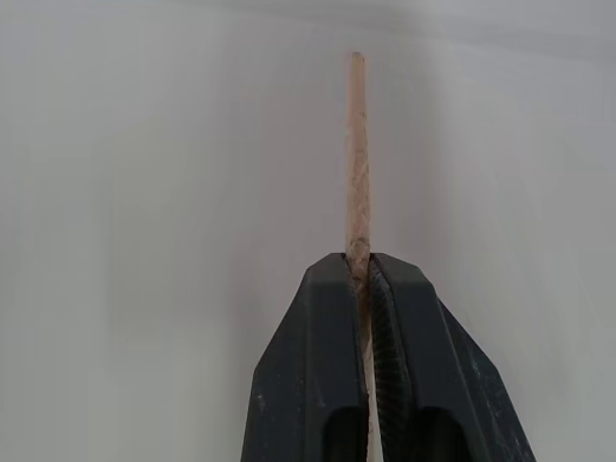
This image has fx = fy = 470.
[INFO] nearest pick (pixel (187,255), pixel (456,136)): pixel (187,255)
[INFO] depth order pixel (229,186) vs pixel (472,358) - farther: pixel (229,186)
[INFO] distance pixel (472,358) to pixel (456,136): 9.7 cm
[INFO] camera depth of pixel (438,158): 14.4 cm
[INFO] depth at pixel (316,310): 7.1 cm
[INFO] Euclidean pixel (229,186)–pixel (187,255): 2.2 cm
